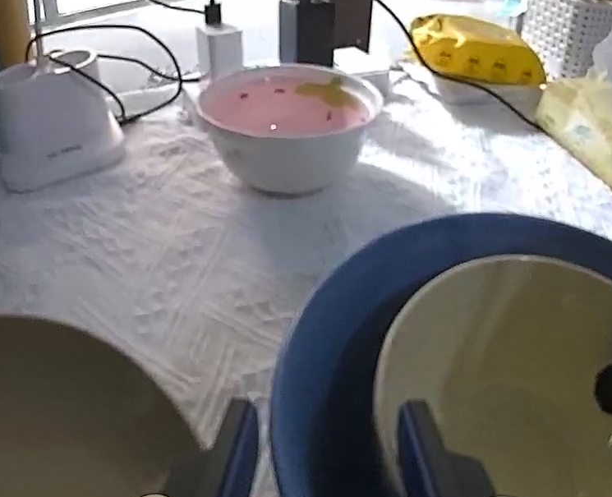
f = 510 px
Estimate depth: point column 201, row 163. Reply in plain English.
The estimated depth of point column 201, row 163 from the camera is 35.5cm.
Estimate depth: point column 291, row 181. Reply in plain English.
The estimated depth of point column 291, row 181 from the camera is 30.3cm.
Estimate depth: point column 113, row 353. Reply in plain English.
The estimated depth of point column 113, row 353 from the camera is 16.7cm.
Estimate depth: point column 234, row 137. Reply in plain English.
The estimated depth of point column 234, row 137 from the camera is 28.0cm.
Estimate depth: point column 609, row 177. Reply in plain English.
The estimated depth of point column 609, row 177 from the camera is 34.4cm.
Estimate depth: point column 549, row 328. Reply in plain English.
The estimated depth of point column 549, row 328 from the camera is 16.4cm.
